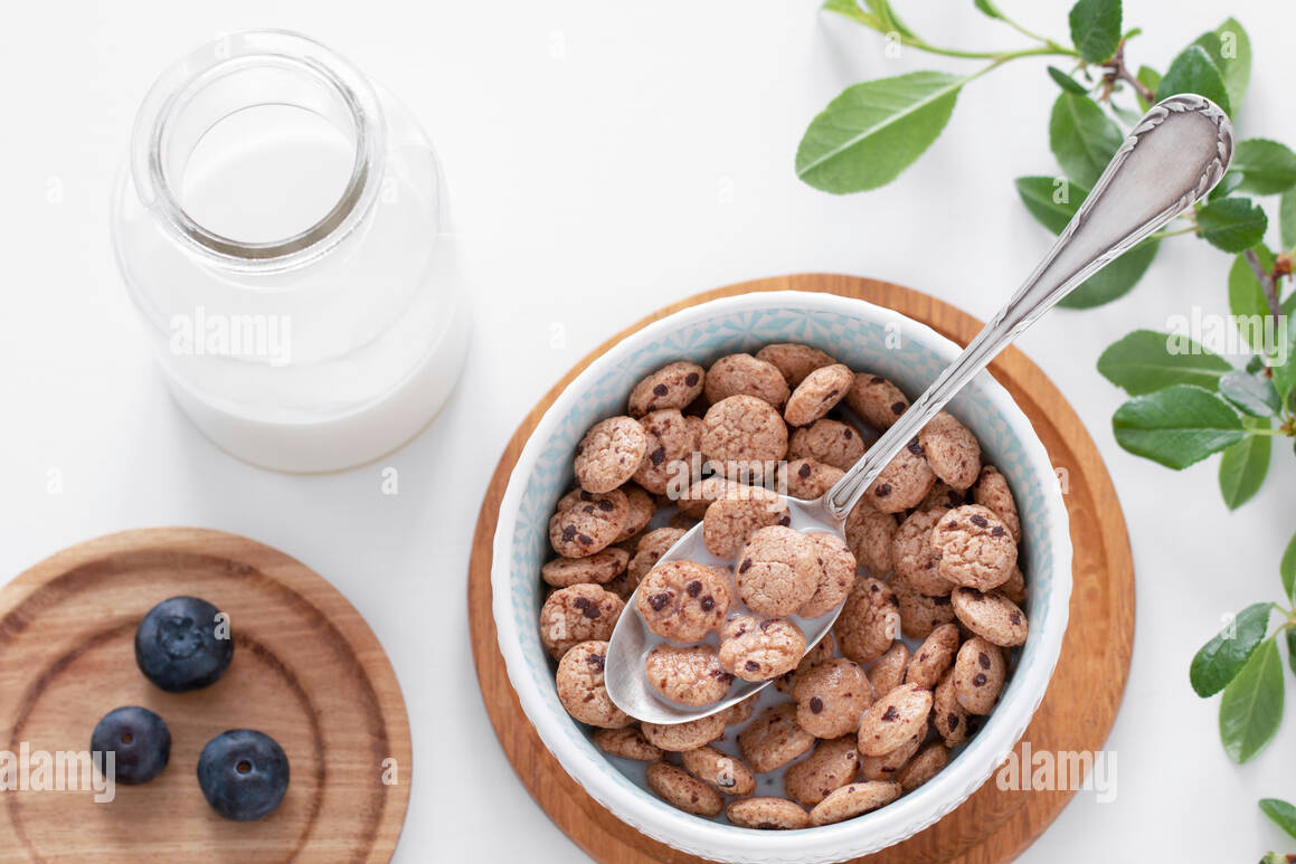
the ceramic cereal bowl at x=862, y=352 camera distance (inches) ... 17
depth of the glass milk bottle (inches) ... 16
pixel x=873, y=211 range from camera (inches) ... 19
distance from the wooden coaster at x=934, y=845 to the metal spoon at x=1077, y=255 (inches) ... 6
